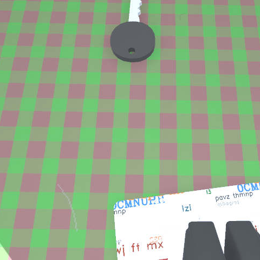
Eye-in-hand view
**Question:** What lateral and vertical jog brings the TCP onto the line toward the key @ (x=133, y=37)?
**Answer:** 1.3 inches to the left / 2.6 inches up

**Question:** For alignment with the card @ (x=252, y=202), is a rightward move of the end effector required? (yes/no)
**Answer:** yes

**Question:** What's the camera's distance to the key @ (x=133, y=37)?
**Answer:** 6.1 inches

